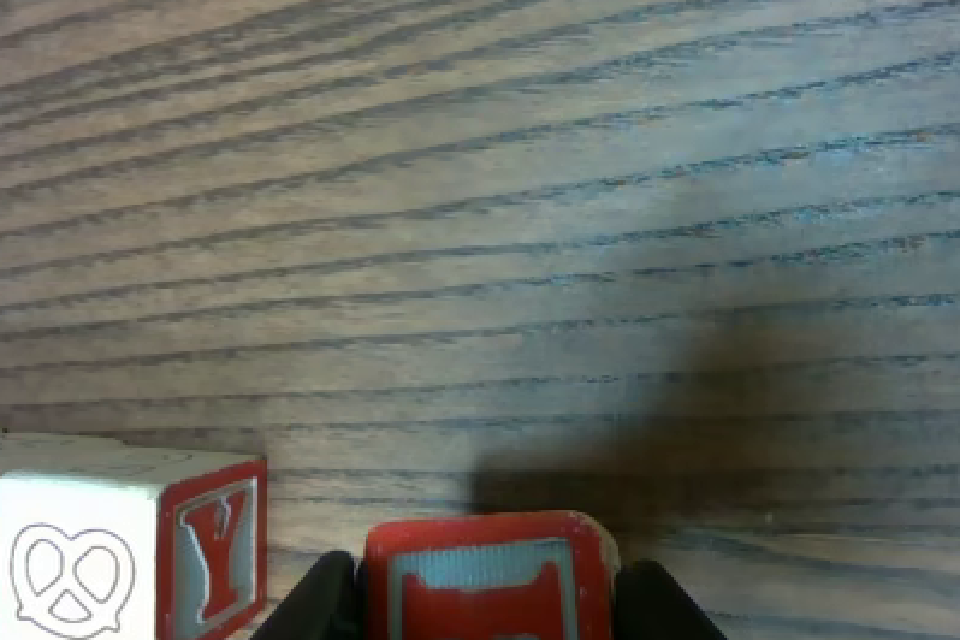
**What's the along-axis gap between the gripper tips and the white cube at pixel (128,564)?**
1.8 centimetres

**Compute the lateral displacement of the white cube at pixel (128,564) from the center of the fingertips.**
Left: 5.8 centimetres

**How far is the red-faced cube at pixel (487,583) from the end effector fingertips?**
1.3 centimetres

